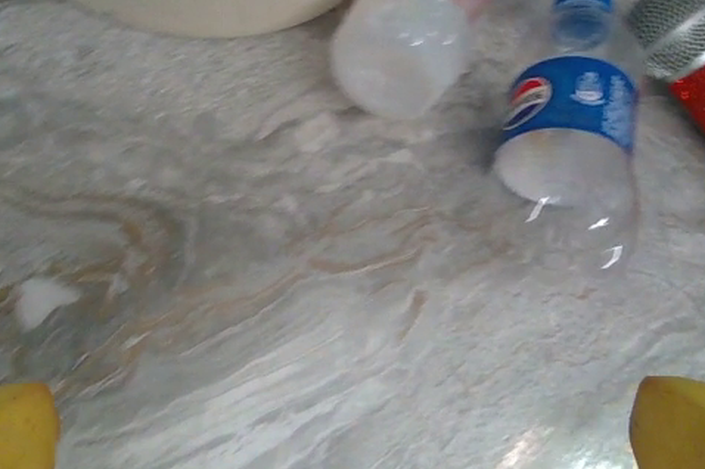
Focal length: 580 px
**To nest the Pepsi bottle near (572, 129) onto the red-labelled bottle near (432, 5), which horizontal direction must the Pepsi bottle near (572, 129) move as the camera sees it: left or right?
Options: right | left**
left

**Mirror the photo across its vertical centre line. From the red-labelled bottle near (432, 5), which way is the Pepsi bottle near (572, 129) now, right or left?
Options: left | right**
left

